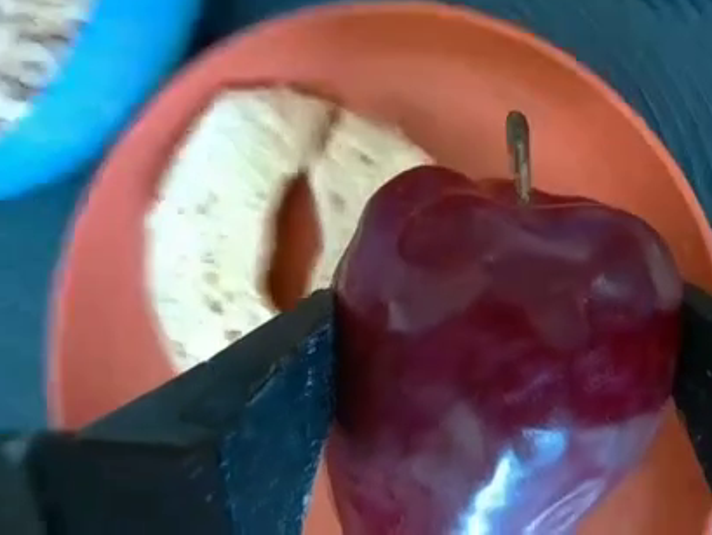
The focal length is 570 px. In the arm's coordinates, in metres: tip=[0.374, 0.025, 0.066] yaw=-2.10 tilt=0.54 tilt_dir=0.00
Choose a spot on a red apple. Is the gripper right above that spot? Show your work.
Red apple: pixel (490, 326)
Spot straight below the gripper: (488, 312)
Gap right in the picture ≈ 0.007 m
Gap up in the picture ≈ 0.000 m
Picture right, in the arm's axes = (cos(yaw), sin(yaw)) = (cos(-2.10), sin(-2.10)) = (-0.505, -0.863)
Picture up, in the arm's axes = (-sin(yaw), cos(yaw)) = (0.863, -0.505)
Move = gap right · picture right + gap up · picture up = 0.007 · (-0.505, -0.863) + 0.000 · (0.863, -0.505) = (-0.004, -0.006) m
Goal = tip + move = (0.374, 0.025) + (-0.004, -0.006) = (0.370, 0.019) m
Distance to move = √((-0.004)² + (-0.006)²) = 0.007 m
Lined up (within 0.02 m)? 0.007 < 0.02, so yes
